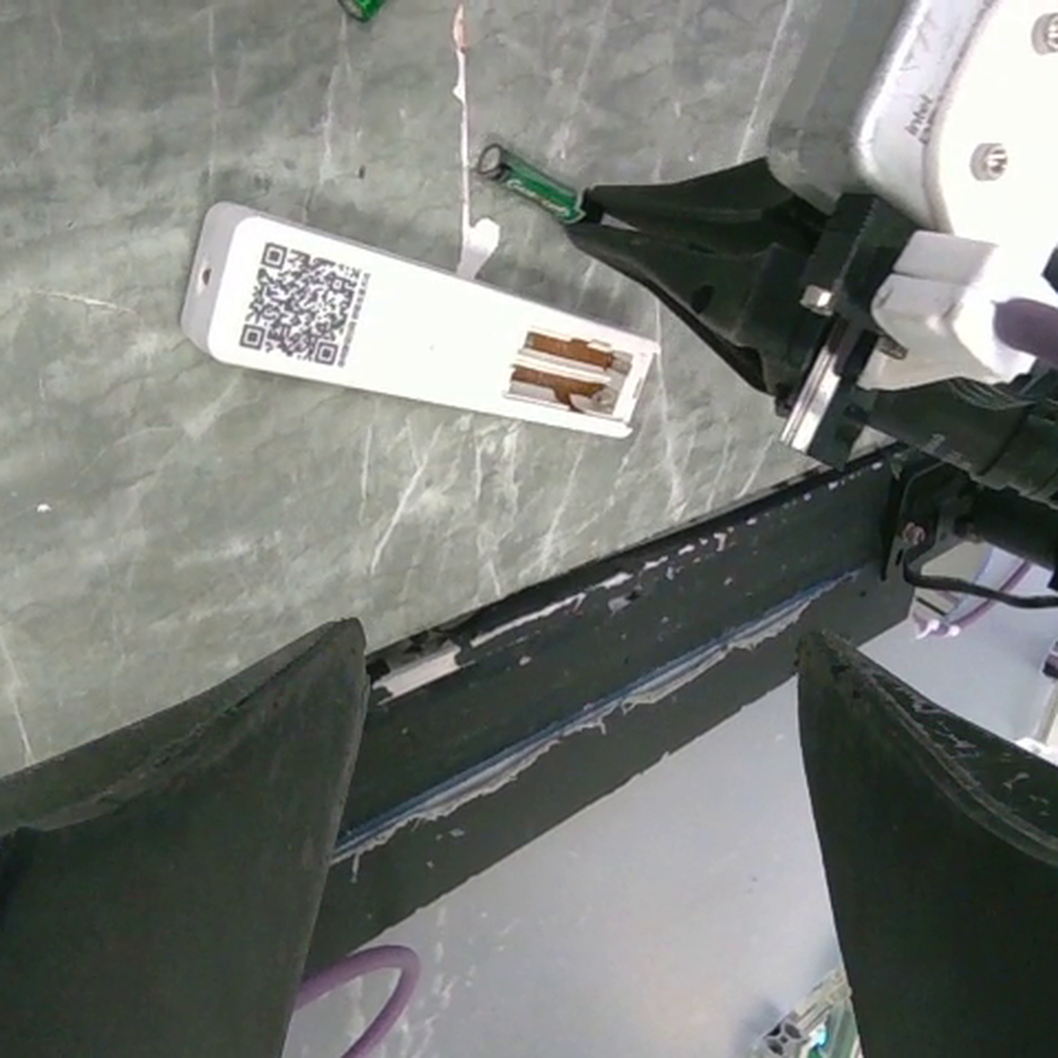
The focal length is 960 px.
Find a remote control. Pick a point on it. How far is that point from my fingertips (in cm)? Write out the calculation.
Where the fingertips would meet: at (577, 646), depth ≈ 14.9 cm
Remote control: at (415, 353), depth ≈ 25.7 cm
Forward = object depth − fingertip depth = 25.7 − 14.9 = 10.8 cm
Right of the fingertips ≈ -4.8 cm
Down from the fingertips ≈ -6.6 cm
Distance = √(forward² + right² + down²) = √(10.8² + (-4.8)² + (-6.6)²) = 13.5 cm
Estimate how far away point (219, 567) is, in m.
0.267
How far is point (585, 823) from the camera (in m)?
0.442
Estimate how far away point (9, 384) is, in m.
0.213
